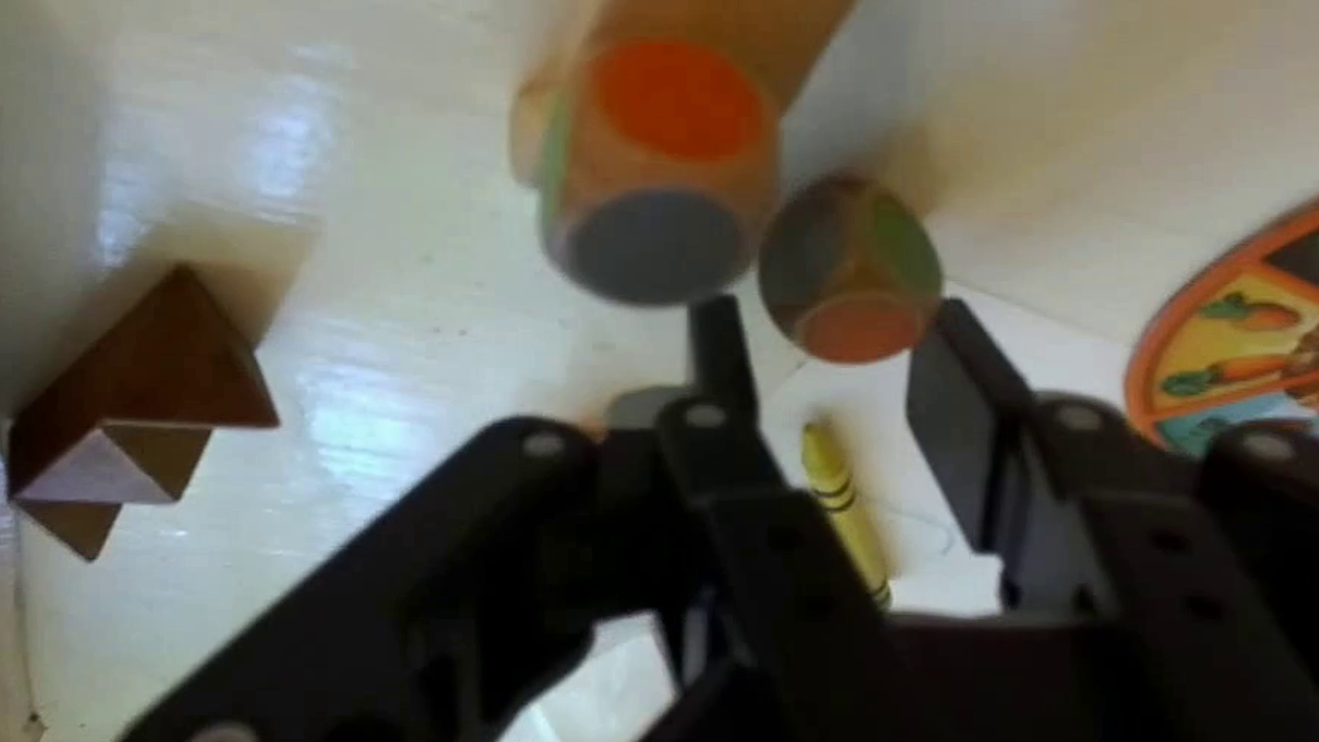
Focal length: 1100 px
width across the small wooden die - 2.5cm
the small wooden die depth - 13.8cm
the larger-looking block camera range - 9.2cm
